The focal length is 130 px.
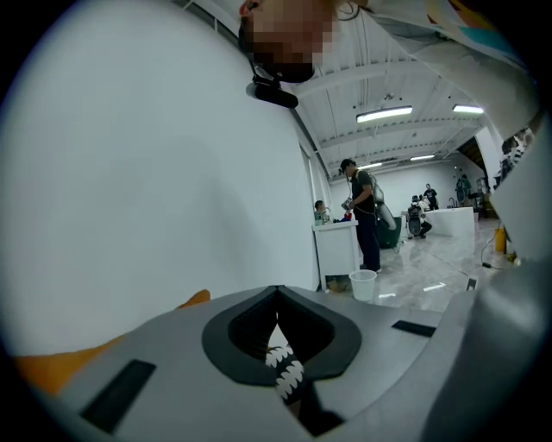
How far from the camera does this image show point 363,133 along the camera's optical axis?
254.6 centimetres

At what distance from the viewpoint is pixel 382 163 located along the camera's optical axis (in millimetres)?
3960

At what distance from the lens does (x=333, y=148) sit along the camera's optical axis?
3.357 meters

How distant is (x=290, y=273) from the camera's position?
86.6 centimetres

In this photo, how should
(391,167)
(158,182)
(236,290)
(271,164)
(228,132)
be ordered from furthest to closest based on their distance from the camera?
(391,167) > (271,164) > (228,132) > (236,290) > (158,182)

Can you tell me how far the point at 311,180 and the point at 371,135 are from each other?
1978 mm

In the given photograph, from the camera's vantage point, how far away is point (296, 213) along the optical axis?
3.749ft

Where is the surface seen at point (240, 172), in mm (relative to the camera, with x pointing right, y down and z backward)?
(-168, -237, -589)

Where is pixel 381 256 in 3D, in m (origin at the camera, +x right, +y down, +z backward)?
(2.100, 0.691, -2.120)

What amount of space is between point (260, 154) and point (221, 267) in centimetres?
68.6

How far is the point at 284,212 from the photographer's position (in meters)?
0.932

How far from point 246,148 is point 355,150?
4.450 meters

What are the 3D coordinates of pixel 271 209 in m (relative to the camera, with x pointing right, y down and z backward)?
(-0.025, -0.076, -0.784)

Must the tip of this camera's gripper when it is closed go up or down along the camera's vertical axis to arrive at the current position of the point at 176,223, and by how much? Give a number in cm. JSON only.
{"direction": "up", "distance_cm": 5.0}

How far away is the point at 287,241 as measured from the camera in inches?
35.90

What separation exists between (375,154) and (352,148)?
124.3cm

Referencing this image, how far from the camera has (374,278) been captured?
3.358 feet

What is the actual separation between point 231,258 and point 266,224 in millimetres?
296

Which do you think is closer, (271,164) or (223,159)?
(223,159)

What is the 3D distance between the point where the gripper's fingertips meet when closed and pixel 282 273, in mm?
721

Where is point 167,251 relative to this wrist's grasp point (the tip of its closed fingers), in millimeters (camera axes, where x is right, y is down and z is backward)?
(-291, 25, -172)

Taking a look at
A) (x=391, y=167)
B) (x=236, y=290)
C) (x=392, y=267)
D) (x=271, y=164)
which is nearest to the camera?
(x=236, y=290)

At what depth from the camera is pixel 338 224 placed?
138.3cm

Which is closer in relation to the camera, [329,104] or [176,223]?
[176,223]

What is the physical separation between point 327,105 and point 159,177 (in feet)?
9.323

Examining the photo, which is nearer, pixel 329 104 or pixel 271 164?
pixel 271 164

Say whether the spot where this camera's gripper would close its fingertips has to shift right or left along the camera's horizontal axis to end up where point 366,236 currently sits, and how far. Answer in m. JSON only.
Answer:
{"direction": "right", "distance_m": 1.355}
